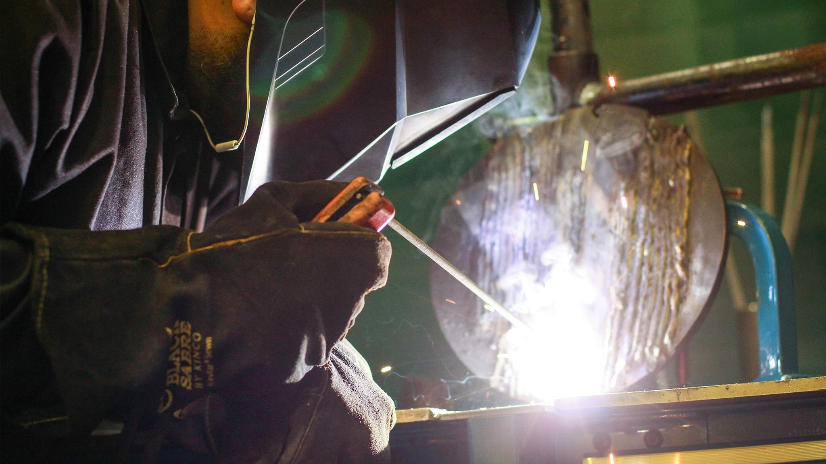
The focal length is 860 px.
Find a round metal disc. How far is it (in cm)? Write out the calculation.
Pixel: (581, 253)
Edges: (470, 367), (688, 137)
Span in the image = √((688 - 470)² + (367 - 137)²) = 317 px
Actual span ≈ 30.0 cm
Distance from the camera = focal length · actual span / span in the image = 860 · 30.0 / 317 = 81.4 cm
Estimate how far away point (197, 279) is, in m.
0.422
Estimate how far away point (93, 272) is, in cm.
41.2
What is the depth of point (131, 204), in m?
0.524
